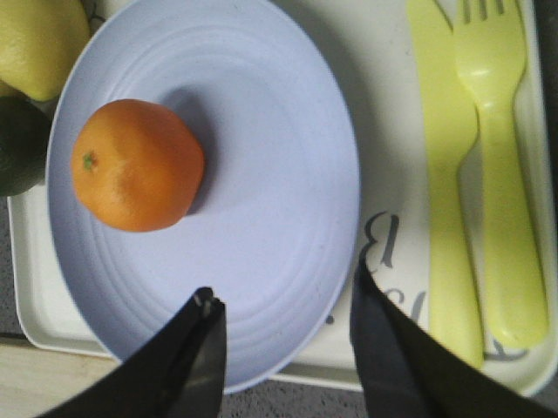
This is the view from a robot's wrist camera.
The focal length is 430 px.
TCP move to the yellow knife at column 445, row 174 (L/R, U/D, F/B) - Right: 0.071 m, up: 0.014 m, forward: 0.085 m.
the tray at column 384, row 78 left/right from fingers - Right: 0.048 m.
planar TCP move to the orange at column 136, row 166 - Left: 0.071 m, up: 0.012 m.
the tray at column 384, row 78 height off gripper centerline, wrist view - Up: 0.052 m.
fingertip distance (the plate at column 262, row 174) - 0.133 m.
forward distance from fingertips along the approach axis to the tray at column 384, row 78 - 0.116 m.
the orange at column 136, row 166 approach depth from the jaw tips - 0.102 m.
